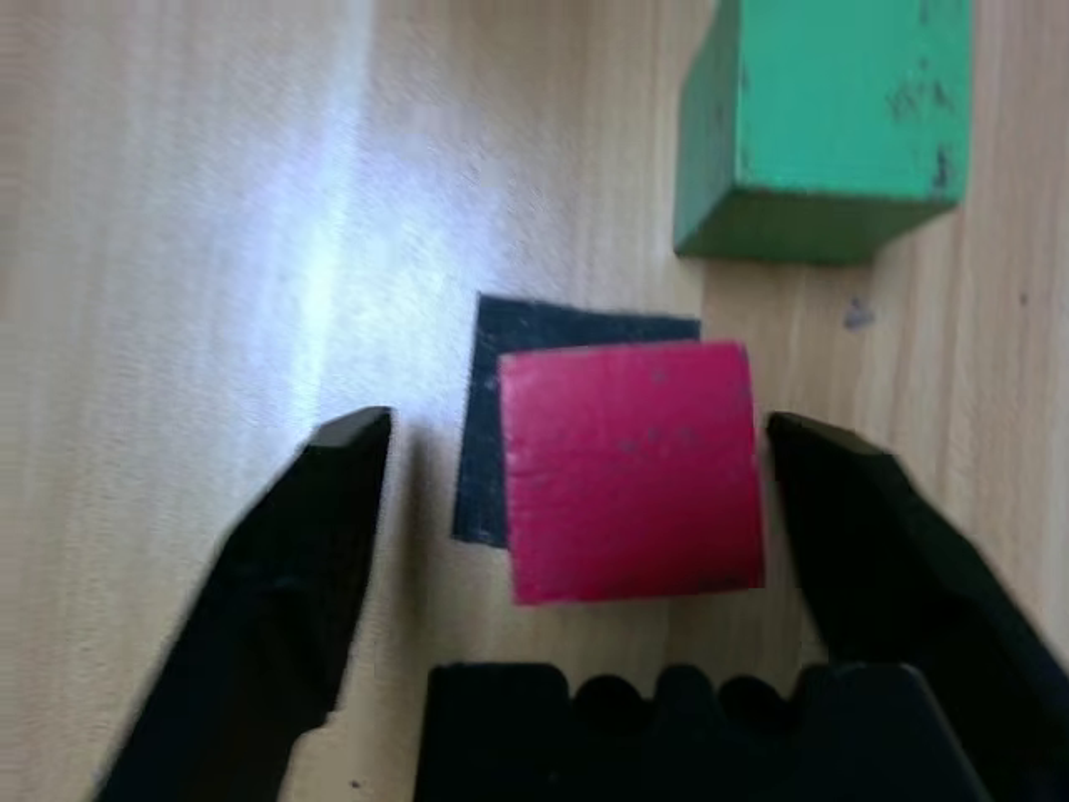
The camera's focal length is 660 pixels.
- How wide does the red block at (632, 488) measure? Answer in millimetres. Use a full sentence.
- A grasp on the red block at (632, 488) requires a jaw opening of about 41 millimetres.
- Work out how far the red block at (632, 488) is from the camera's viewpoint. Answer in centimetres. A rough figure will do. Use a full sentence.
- The depth of the red block at (632, 488) is 11 centimetres.
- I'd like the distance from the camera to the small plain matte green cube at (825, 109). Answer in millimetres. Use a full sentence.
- The small plain matte green cube at (825, 109) appears at a camera distance of 109 millimetres.
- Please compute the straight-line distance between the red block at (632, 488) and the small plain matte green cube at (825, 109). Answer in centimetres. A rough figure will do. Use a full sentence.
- In the real scene, the red block at (632, 488) and the small plain matte green cube at (825, 109) are separated by 7 centimetres, point to point.
